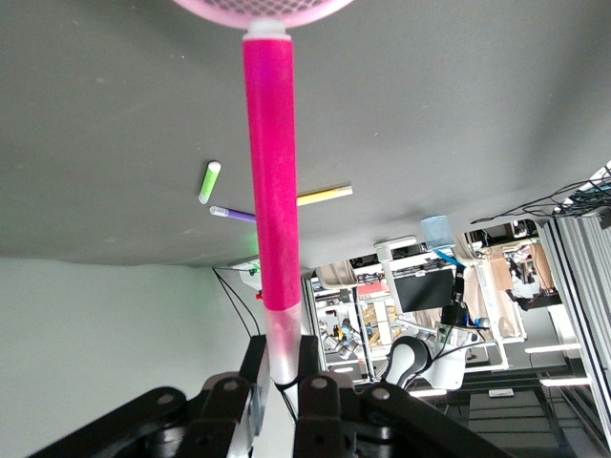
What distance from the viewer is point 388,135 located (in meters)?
0.491

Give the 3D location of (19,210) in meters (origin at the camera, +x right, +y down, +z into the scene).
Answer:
(-0.403, -0.032, 0.511)

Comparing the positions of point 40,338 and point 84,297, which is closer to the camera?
point 40,338

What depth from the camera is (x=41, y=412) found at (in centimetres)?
68.4

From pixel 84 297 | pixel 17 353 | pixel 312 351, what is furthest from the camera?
pixel 84 297

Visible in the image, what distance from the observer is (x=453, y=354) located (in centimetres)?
86.3

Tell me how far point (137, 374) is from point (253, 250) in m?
0.437

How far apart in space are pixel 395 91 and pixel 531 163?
0.504 m

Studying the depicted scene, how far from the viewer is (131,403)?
0.109m

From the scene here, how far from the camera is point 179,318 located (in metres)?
1.063

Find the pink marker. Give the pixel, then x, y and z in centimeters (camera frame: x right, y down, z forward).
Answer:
(269,172), at (-1.2, -1.9, 11.6)

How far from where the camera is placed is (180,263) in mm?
1096

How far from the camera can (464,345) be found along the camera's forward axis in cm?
85.0

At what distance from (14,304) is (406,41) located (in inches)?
31.66

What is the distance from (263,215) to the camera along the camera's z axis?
0.124 metres

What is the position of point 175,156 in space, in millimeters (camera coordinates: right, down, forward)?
(-160, -91, 442)

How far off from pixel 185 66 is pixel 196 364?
96.0 centimetres

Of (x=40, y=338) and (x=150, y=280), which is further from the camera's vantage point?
(x=150, y=280)
